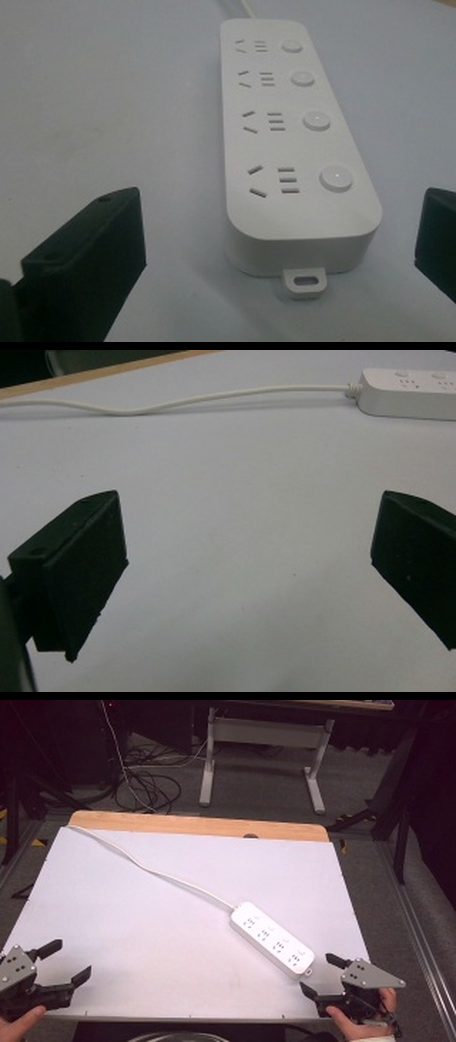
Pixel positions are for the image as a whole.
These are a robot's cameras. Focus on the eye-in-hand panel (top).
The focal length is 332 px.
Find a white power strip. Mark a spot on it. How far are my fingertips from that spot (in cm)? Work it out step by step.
Where the fingertips would meet: pixel (269, 201), depth ≈ 11.2 cm
White power strip: pixel (292, 143), depth ≈ 16.5 cm
Forward = object depth − fingertip depth = 16.5 − 11.2 = 5.3 cm
Right of the fingertips ≈ 1.6 cm
Down from the fingertips ≈ -2.6 cm
Distance = √(forward² + right² + down²) = √(5.3² + 1.6² + (-2.6)²) = 6.1 cm
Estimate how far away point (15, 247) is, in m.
0.153
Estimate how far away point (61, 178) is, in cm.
18.2
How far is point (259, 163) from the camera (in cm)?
15.5
